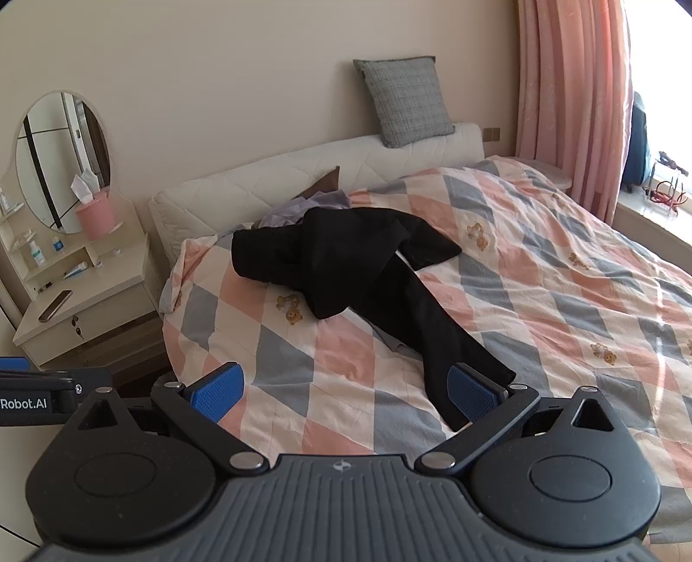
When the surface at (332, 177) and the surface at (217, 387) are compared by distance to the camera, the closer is the surface at (217, 387).
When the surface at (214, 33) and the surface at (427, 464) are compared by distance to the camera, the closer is the surface at (427, 464).
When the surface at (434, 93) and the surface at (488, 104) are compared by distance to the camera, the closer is the surface at (434, 93).
